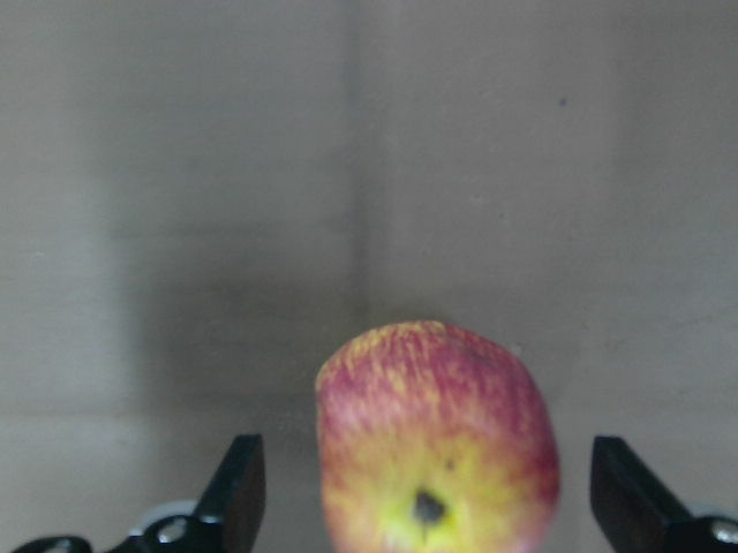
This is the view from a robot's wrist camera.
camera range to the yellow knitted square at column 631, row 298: No yellow knitted square in this image.
pixel of the apple: column 438, row 438
